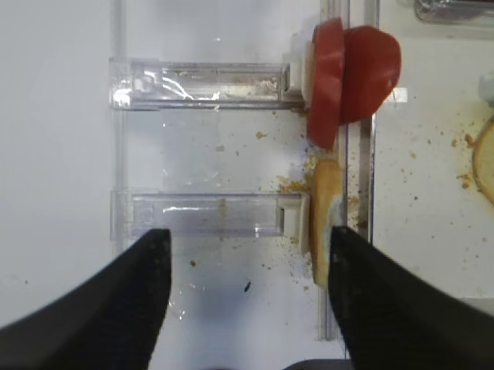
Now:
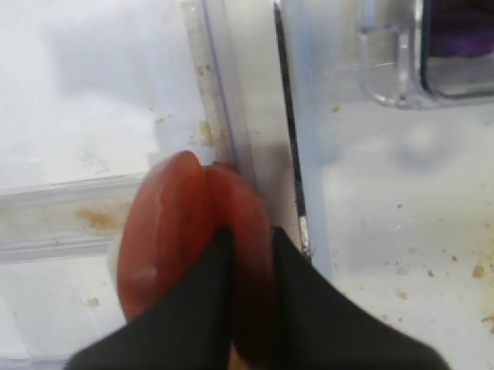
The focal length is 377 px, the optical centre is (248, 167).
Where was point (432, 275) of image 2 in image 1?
[430, 143]
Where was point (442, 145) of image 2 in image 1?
[436, 66]
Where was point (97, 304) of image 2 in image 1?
[224, 149]
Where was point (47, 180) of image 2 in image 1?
[221, 60]
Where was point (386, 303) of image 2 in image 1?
[404, 160]
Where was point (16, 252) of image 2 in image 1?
[183, 105]
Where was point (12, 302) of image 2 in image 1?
[164, 142]
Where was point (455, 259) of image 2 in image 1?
[442, 133]
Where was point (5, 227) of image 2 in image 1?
[183, 87]
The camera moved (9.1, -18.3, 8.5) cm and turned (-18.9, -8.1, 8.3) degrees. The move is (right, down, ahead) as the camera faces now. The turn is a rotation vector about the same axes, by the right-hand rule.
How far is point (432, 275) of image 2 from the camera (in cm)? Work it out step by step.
Same point in image 1: (430, 143)
Lens distortion: small
Without the rotation = (430, 143) rotated by (18.9, 8.1, -8.3) degrees = (507, -35)
Disparity in y = -35 - 275 = -310 px
Pixels from centre = -35 - 167 = -202 px
Depth = (focal length × move down - pixels from centre × move ahead) / disparity = (377 × (-18.3) - (-202) × 8.5) / (-310) = (-6899.1 - (-1717)) / (-310) = -5182.1 / (-310) = 16.7 cm
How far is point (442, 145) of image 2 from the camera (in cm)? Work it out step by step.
Same point in image 1: (436, 66)
Lens distortion: small
Without the rotation = (436, 66) rotated by (18.9, 8.1, -8.3) degrees = (521, -146)
Disparity in y = -146 - 145 = -291 px
Pixels from centre = -146 - 167 = -313 px
Depth = (focal length × move down - pixels from centre × move ahead) / disparity = (377 × (-18.3) - (-313) × 8.5) / (-291) = (-6899.1 - (-2660.5)) / (-291) = -4238.6 / (-291) = 14.6 cm
